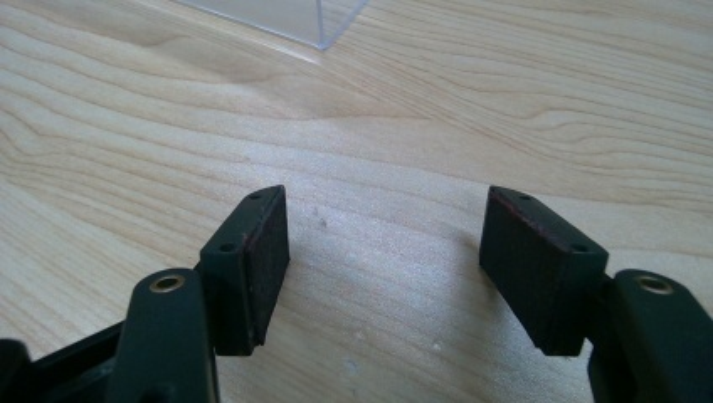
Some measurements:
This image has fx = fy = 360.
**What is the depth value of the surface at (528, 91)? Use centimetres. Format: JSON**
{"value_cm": 14.0}

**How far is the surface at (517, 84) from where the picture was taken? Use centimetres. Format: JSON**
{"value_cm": 14.2}

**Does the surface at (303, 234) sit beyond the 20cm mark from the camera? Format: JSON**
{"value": false}

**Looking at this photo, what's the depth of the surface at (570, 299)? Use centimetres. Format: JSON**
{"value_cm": 6.5}

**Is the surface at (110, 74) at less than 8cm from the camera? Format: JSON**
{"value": false}

